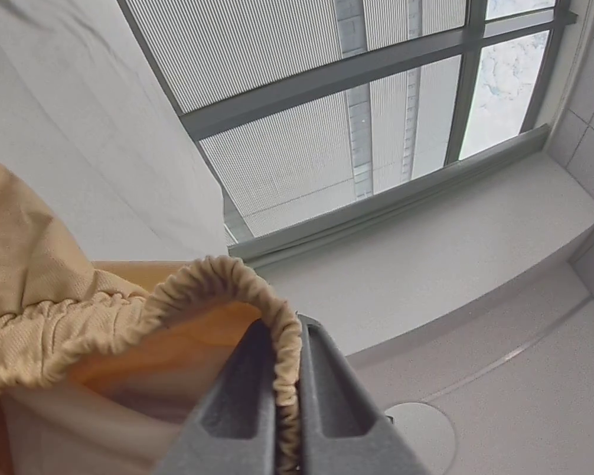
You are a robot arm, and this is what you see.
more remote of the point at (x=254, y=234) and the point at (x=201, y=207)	The point at (x=254, y=234)
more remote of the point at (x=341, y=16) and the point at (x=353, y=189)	The point at (x=353, y=189)
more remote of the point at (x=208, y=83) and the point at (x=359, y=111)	The point at (x=359, y=111)
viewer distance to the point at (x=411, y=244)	2.05 m
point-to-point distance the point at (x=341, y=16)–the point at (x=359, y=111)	0.52 m
